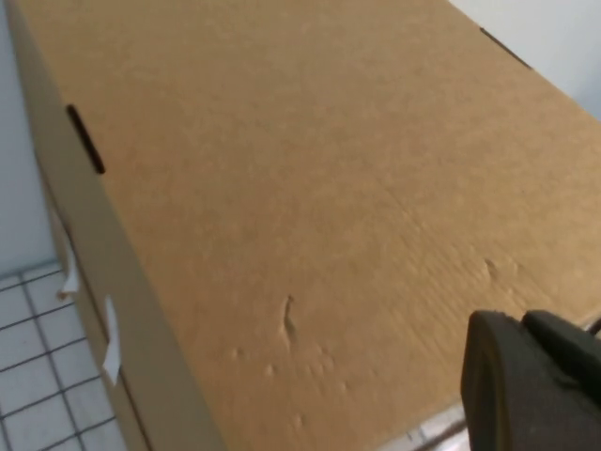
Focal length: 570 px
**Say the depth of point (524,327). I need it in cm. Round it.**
11 cm.

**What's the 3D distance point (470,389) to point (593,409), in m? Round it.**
0.03 m.

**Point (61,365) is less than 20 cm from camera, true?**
No.

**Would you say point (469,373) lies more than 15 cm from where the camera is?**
No.

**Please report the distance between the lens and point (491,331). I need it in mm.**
105 mm.

